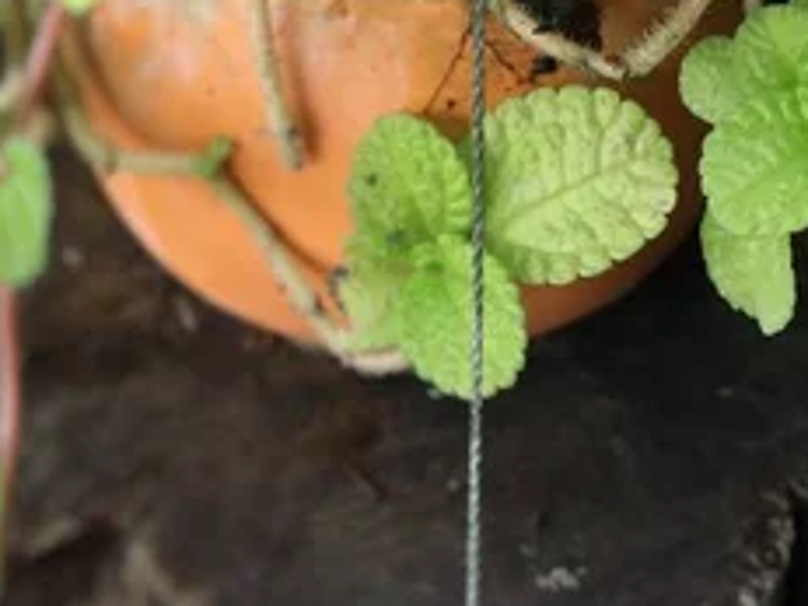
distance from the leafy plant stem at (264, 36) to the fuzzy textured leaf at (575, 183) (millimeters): 90
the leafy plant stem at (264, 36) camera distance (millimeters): 592
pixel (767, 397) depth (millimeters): 625
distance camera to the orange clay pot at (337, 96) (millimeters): 595
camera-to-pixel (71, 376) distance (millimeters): 696
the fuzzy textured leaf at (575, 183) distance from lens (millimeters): 529
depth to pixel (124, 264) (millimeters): 736
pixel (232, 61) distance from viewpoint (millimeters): 611
